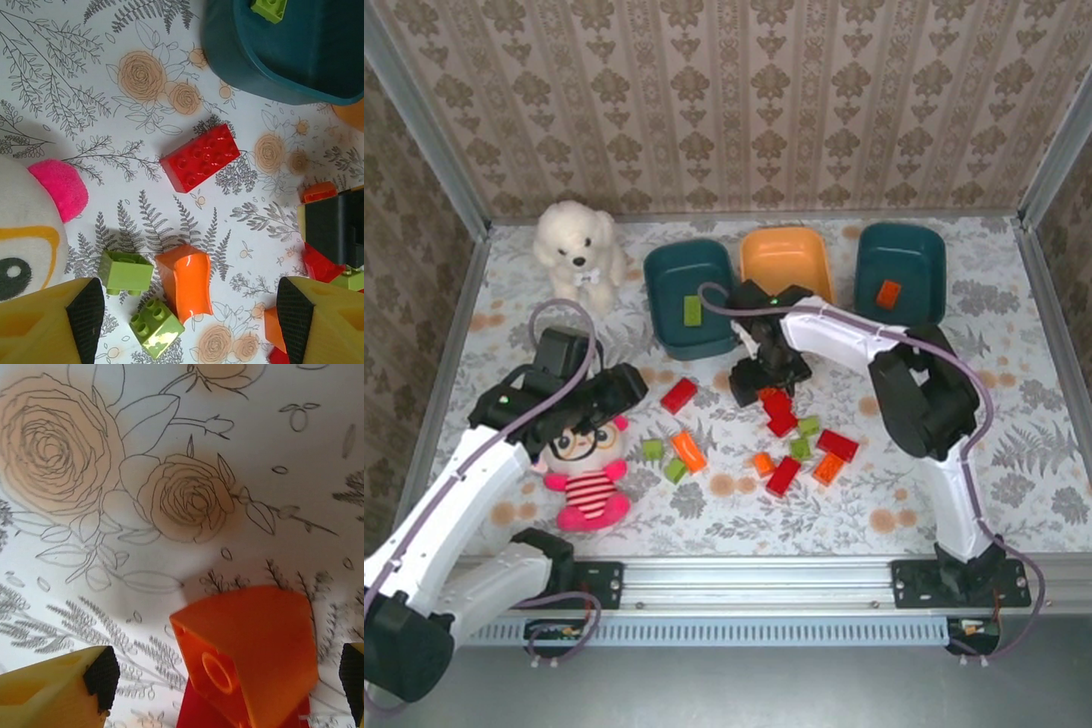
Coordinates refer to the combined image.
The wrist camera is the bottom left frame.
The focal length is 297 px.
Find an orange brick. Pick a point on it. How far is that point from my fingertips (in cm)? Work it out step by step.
Where the fingertips would meet: at (229, 658), depth ≈ 9.3 cm
Orange brick: at (246, 645), depth ≈ 7.4 cm
Forward = object depth − fingertip depth = 7.4 − 9.3 = -1.9 cm
Right of the fingertips ≈ 0.4 cm
Down from the fingertips ≈ -1.1 cm
Straight-line distance = √(forward² + right² + down²) = √((-1.9)² + 0.4² + (-1.1)²) = 2.2 cm
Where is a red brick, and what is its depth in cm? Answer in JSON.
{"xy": [209, 715], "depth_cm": 9.3}
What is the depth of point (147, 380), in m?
0.077
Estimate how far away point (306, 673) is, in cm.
8.7
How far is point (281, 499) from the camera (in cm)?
8.5
